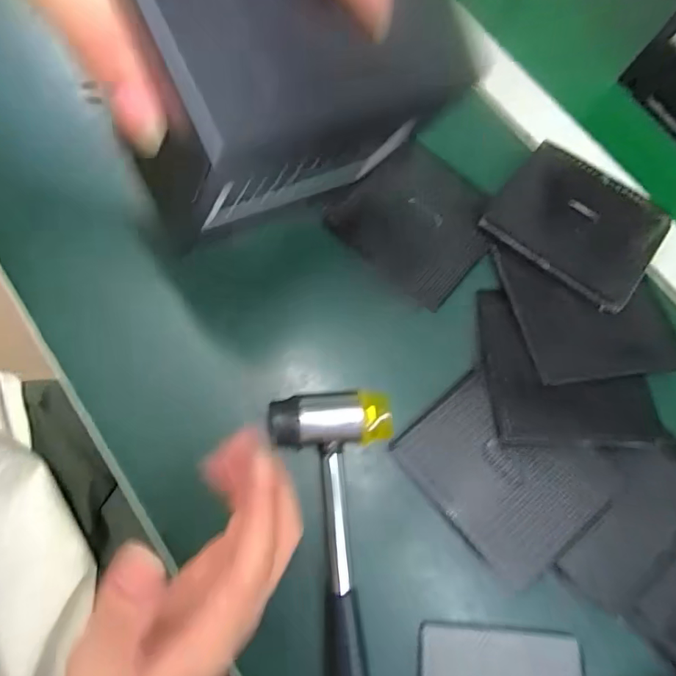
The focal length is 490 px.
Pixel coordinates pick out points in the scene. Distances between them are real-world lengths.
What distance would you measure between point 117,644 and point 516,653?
0.246m

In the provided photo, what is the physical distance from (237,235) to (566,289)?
244 mm

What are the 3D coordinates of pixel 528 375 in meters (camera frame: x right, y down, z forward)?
(0.124, 0.023, 0.339)

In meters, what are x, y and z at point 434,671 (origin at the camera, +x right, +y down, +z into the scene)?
(0.057, 0.201, 0.317)

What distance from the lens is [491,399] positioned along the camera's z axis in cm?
33.9

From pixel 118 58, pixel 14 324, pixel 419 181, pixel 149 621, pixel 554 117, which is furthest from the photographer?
pixel 14 324

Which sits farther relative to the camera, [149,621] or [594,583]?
[594,583]

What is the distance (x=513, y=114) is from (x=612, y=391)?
0.228 meters

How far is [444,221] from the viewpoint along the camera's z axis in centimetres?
37.0

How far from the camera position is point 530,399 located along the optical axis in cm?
33.3

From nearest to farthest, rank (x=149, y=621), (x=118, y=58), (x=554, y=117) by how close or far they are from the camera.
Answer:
1. (x=118, y=58)
2. (x=149, y=621)
3. (x=554, y=117)

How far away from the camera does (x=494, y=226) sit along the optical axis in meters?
0.365

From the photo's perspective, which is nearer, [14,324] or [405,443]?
[405,443]

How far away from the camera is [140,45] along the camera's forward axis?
0.145 meters

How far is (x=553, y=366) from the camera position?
339 millimetres

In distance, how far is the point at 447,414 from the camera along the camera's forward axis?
13.52 inches

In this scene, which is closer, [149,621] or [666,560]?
[149,621]

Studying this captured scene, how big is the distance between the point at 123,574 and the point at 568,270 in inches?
12.91

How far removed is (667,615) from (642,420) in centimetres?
11.0

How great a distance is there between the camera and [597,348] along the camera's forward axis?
0.342m

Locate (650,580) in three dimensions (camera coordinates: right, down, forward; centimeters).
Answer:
(18.1, 14.0, 31.5)

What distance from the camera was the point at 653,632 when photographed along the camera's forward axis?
313 mm

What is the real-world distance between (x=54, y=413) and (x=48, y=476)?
0.263ft
